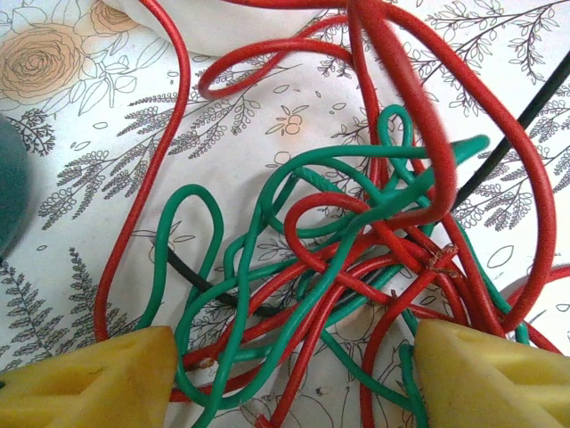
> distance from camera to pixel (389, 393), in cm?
Maybe 9.5 centimeters.
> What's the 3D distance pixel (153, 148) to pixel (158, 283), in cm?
That's roughly 5.1 centimeters.
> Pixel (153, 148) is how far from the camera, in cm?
Depth: 12.7 centimeters.
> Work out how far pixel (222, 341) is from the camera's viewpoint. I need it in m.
Approximately 0.098 meters.
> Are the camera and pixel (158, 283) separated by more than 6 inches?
nope
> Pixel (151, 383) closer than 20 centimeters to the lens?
yep
